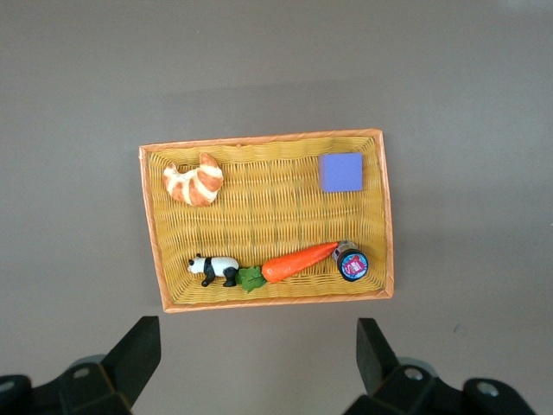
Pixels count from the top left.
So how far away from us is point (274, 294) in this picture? 0.585 metres.
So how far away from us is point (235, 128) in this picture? 0.596 metres.
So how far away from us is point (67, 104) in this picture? 0.589 metres.
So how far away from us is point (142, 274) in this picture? 0.628 metres.
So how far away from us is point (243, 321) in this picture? 0.640 metres.
